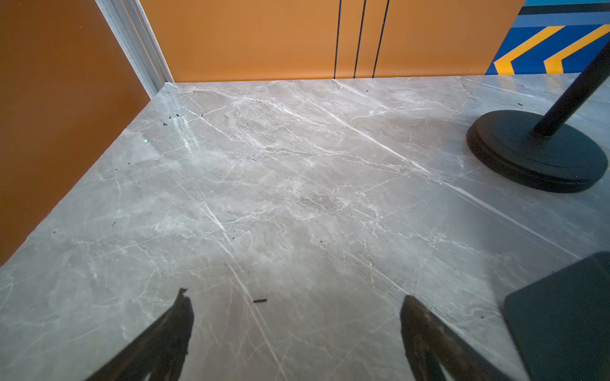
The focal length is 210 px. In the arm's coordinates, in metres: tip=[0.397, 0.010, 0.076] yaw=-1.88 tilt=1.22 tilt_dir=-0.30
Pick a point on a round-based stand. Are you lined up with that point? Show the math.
Round-based stand: pixel (498, 143)
Spot straight below the gripper: (301, 337)
Gap right in the image ≈ 0.211 m
Gap up in the image ≈ 0.157 m
Image right, in the arm's axes = (cos(yaw), sin(yaw)) = (cos(-1.88), sin(-1.88)) = (-0.304, -0.953)
Image up, in the arm's axes = (-sin(yaw), cos(yaw)) = (0.953, -0.304)
Move = gap right * image right + gap up * image up = 0.211 * (-0.304, -0.953) + 0.157 * (0.953, -0.304) = (0.085, -0.249) m
Target = tip + move = (0.397, 0.010) + (0.085, -0.249) = (0.482, -0.239) m
Length of the move = sqrt(0.085^2 + (-0.249)^2) = 0.263 m
Lined up (within 0.02 m)? 0.263 >= 0.02, so no
